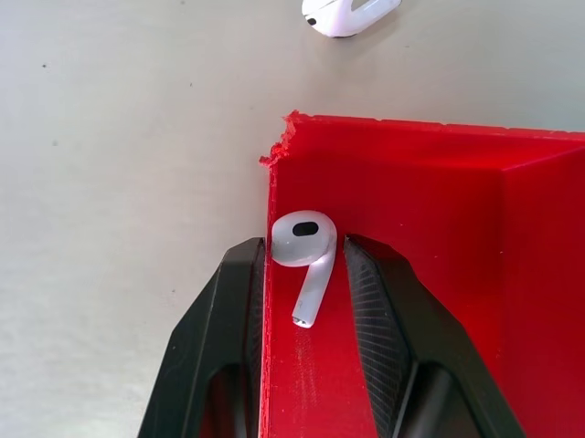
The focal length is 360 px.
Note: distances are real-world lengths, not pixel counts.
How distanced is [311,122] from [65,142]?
0.300 ft

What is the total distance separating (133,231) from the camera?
12.2 centimetres

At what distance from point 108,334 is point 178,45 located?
103mm

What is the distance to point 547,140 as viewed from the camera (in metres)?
0.085

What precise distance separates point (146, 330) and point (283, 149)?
0.251 ft

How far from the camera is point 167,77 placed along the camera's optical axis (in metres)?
0.124

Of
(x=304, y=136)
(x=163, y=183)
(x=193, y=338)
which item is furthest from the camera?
(x=163, y=183)

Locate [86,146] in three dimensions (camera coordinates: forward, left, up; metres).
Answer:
(0.123, 0.069, 0.025)

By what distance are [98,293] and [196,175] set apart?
52 millimetres

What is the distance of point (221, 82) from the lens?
0.125 m

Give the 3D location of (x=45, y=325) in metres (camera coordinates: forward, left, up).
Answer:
(0.120, 0.082, -0.036)

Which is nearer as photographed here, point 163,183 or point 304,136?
point 304,136

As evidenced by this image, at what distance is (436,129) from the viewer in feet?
0.273

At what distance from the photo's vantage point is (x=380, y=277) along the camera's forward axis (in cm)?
7.2

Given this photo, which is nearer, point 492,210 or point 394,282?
point 394,282

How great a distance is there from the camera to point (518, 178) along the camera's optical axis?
0.352 ft

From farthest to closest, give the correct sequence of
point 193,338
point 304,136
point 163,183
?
point 163,183, point 304,136, point 193,338

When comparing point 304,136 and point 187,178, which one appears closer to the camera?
point 304,136

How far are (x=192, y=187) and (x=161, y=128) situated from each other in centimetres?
2.3

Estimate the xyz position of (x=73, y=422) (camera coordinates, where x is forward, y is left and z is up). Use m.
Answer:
(0.119, 0.071, -0.069)

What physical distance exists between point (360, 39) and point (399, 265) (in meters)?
0.092

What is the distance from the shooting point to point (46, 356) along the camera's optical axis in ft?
0.393

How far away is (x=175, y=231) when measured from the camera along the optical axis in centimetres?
12.3
